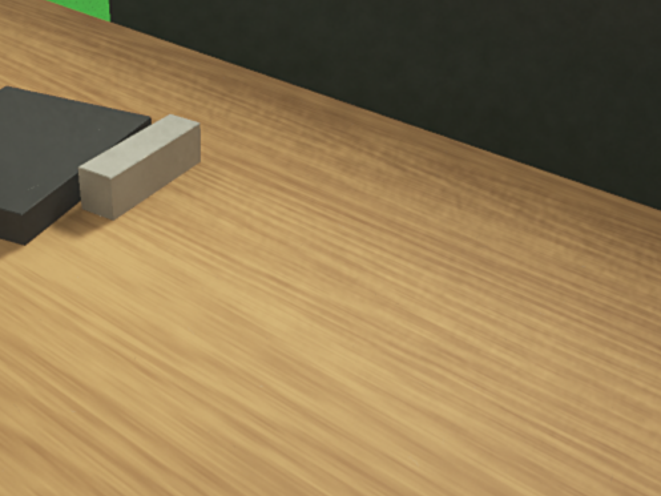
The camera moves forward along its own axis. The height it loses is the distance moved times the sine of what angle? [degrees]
34

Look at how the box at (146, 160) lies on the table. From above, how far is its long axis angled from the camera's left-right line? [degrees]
62

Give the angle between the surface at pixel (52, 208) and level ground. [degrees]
90

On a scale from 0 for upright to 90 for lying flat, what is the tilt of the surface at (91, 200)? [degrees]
0

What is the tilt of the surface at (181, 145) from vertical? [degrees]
0

